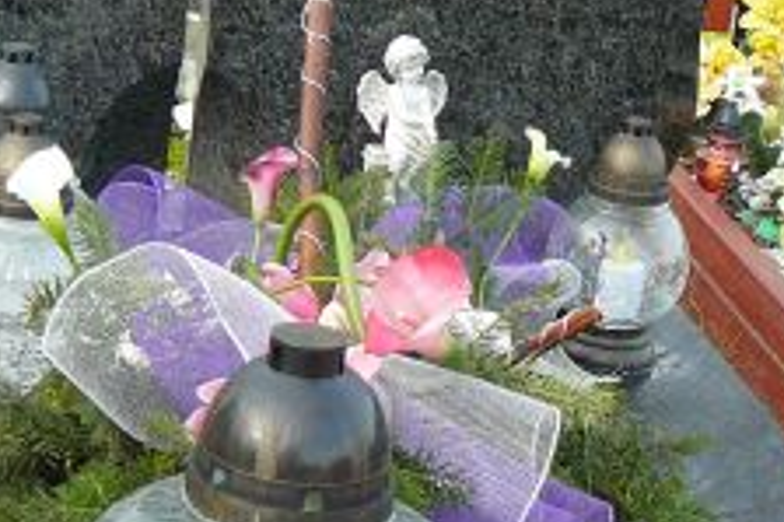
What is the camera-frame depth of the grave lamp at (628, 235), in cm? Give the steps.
Edges: (633, 119), (626, 384)
Real size across the view: about 28.4 cm
Size in pixels = sqrt((633 - 626)^2 + (384 - 119)^2) = 265 px
Focal length: about 2260 px
Depth = focal length * real size / size in pixels = 2260 * 28.4 / 265 = 242.2 cm
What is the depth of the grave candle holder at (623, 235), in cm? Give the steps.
Edges: (633, 120), (630, 384)
Real size across the view: about 28.4 cm
Size in pixels = sqrt((633 - 630)^2 + (384 - 120)^2) = 264 px
Depth = focal length * real size / size in pixels = 2260 * 28.4 / 264 = 243.1 cm
